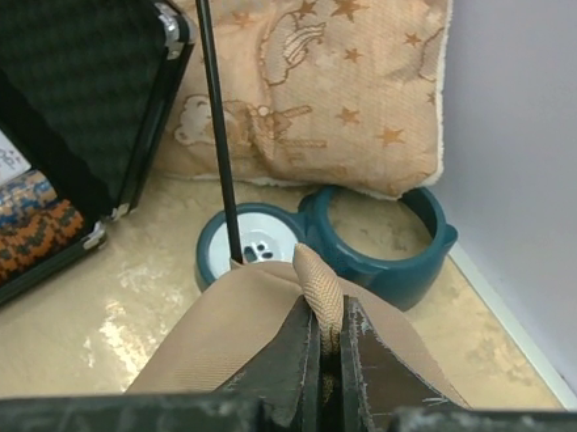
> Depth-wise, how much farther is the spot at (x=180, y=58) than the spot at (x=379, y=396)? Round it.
Roughly 32 cm.
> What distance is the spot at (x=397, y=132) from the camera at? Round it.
Roughly 47 cm.
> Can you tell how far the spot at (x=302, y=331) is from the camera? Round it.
Roughly 11 cm.
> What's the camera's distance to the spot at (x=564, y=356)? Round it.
Roughly 52 cm.
